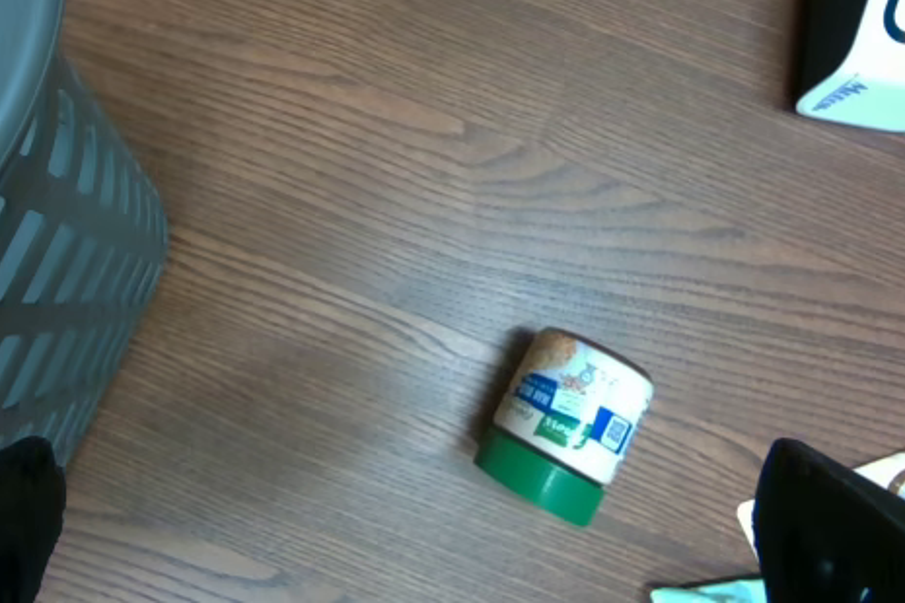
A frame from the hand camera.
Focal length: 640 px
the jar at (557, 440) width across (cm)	6.2
